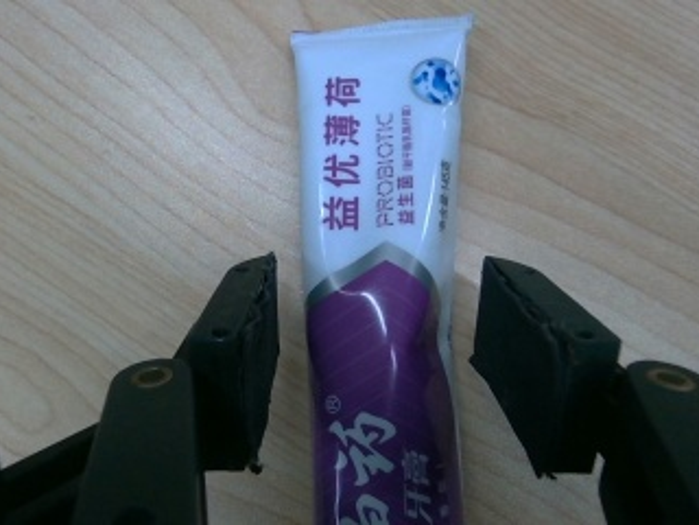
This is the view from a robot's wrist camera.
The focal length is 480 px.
Camera-to-tube range? Report lengths in cm. Number only. -> 10.0
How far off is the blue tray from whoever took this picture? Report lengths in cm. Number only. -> Not in this picture
Determine the distance from the point at (151, 108) to the point at (134, 143). Report lengths in cm. Number only. -> 1.1
Where along the depth axis is the point at (398, 127), counting from the camera? Report lengths in cm. Number only. -> 10.8
